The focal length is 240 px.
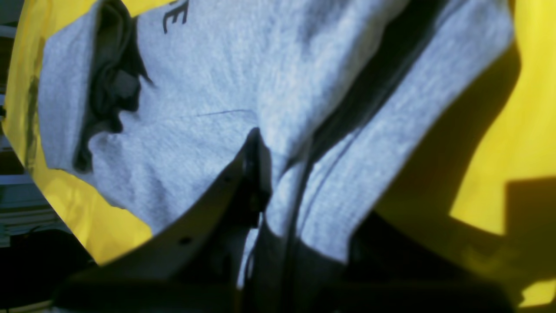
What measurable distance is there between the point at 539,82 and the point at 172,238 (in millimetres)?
141

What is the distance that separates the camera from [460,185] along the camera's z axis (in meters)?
0.104

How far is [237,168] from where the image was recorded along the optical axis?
9.2 cm

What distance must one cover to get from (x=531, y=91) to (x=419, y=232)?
7.1 centimetres

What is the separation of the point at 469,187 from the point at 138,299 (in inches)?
4.90

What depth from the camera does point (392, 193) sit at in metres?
0.111

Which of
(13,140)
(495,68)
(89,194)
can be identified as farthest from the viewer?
(13,140)

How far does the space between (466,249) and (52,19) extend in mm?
602

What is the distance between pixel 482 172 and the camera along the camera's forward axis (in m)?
0.101

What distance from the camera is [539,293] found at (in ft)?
0.299

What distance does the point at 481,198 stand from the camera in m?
0.101

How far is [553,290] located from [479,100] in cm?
7.9

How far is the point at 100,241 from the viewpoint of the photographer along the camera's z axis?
0.292 metres

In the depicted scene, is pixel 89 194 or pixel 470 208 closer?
pixel 470 208

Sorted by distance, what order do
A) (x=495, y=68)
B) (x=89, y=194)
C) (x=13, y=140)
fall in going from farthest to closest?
1. (x=13, y=140)
2. (x=89, y=194)
3. (x=495, y=68)

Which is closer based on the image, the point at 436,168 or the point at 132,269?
the point at 132,269

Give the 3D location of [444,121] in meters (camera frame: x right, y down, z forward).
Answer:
(0.071, -0.015, 0.101)

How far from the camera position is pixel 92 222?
1.004 feet

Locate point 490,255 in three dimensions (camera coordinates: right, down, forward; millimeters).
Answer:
(89, 42, 99)

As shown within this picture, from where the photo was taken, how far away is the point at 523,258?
94mm

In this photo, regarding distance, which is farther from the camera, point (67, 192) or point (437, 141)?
point (67, 192)

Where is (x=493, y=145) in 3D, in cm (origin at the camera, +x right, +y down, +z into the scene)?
(9.0, -0.5, 9.9)

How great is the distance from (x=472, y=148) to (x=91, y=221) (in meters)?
0.394
